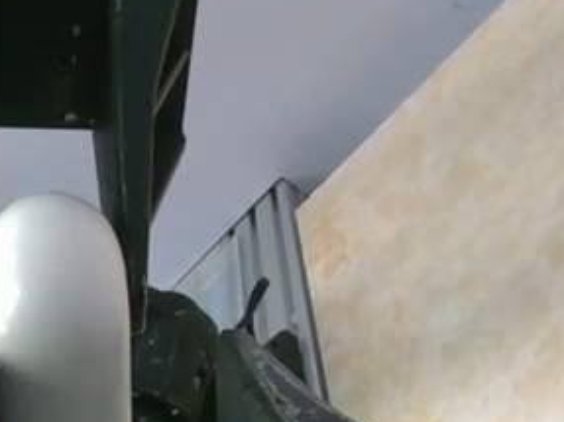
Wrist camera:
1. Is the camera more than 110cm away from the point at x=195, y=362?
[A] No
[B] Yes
[A]
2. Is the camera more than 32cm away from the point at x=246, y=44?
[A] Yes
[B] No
[A]
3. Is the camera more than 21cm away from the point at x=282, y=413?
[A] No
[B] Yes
[A]
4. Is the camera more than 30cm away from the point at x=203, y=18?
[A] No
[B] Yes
[B]
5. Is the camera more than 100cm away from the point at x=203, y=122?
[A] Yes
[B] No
[B]
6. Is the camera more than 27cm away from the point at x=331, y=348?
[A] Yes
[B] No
[A]
